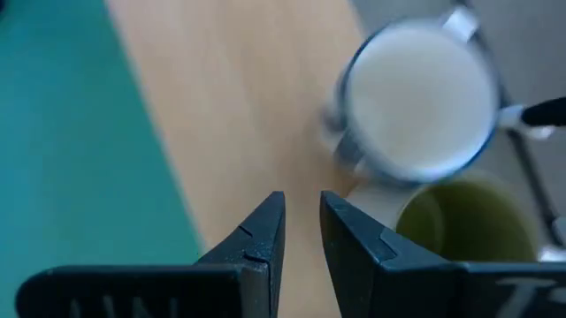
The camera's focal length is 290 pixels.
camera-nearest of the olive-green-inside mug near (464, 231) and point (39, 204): The olive-green-inside mug near (464, 231)
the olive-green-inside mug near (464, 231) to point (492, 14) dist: 54 centimeters
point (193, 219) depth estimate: 24 centimeters
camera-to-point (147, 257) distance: 37 centimeters
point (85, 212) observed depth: 37 centimeters
